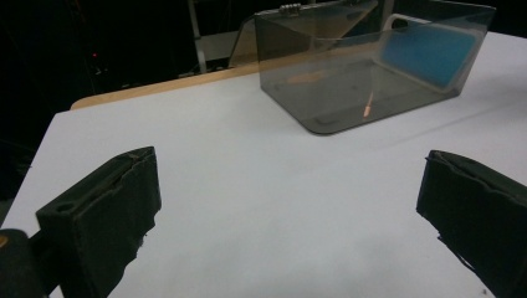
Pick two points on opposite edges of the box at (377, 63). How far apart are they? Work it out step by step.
Actual span: about 25.7 cm
Opposite edges: (260, 73), (475, 56)
Apparent span = sqrt((475 - 260)^2 + (73 - 56)^2) = 216 px
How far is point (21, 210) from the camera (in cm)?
22.4
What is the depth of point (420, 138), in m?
0.272
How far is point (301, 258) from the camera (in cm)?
17.4
